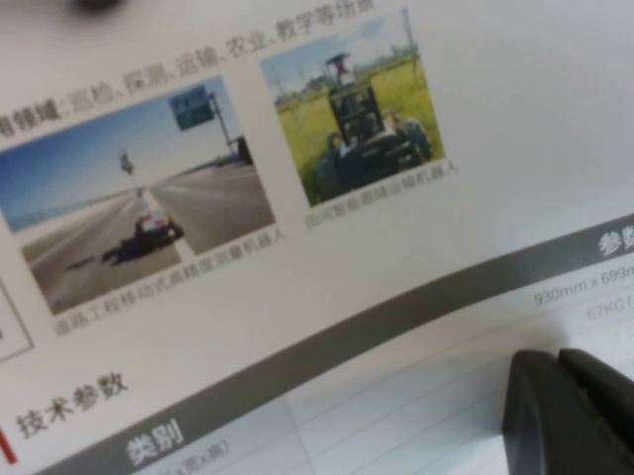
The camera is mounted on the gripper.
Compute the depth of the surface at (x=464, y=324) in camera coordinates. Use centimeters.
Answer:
11.3 centimetres
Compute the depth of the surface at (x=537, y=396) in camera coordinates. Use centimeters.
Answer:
9.4 centimetres
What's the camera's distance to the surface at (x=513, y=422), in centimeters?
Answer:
10.9 centimetres
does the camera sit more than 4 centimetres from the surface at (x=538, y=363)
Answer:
yes
